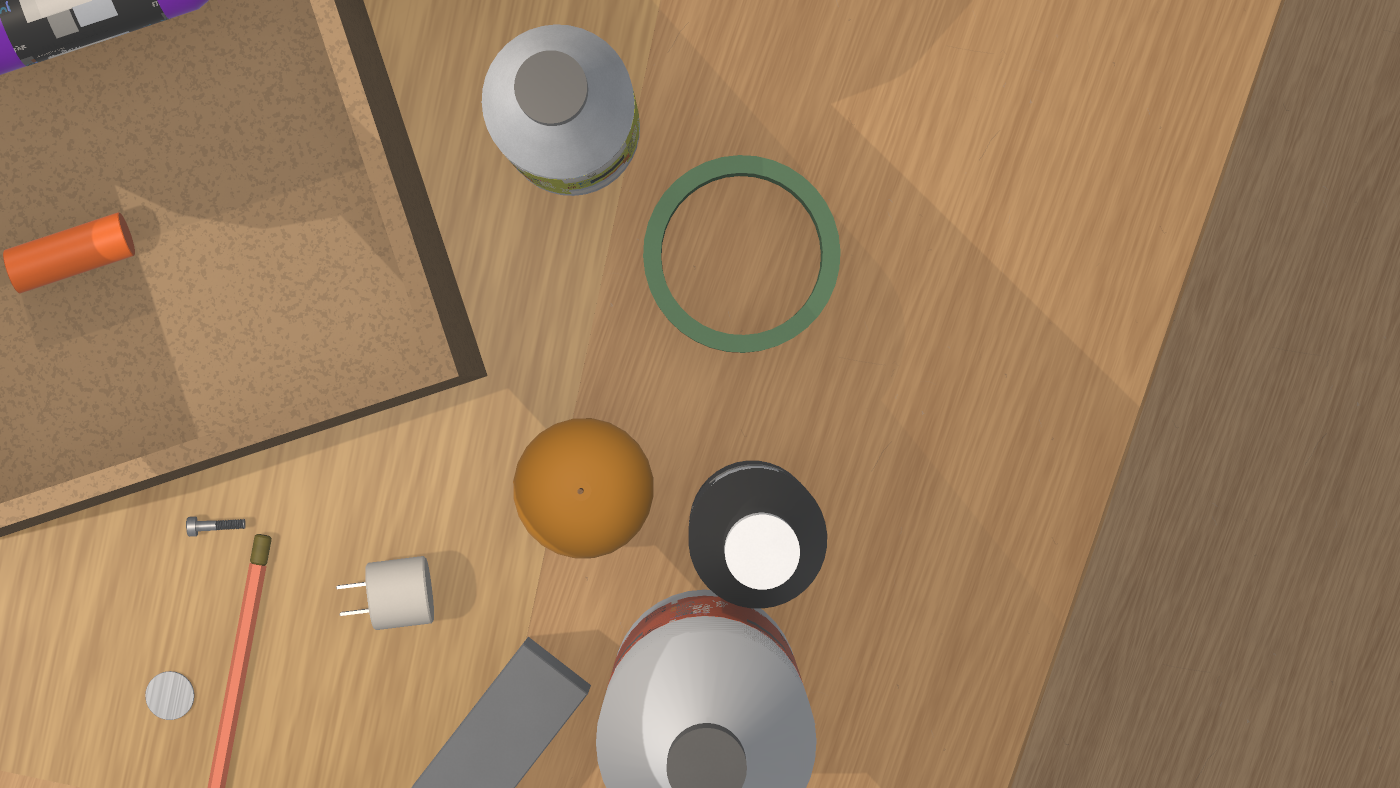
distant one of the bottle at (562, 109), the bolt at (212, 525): The bolt
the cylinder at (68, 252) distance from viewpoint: 4.6 feet
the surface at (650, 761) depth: 3.7 feet
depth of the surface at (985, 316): 4.6 feet
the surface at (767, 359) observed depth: 4.6 feet
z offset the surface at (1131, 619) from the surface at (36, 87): 2.5 feet
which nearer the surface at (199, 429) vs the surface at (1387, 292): The surface at (199, 429)
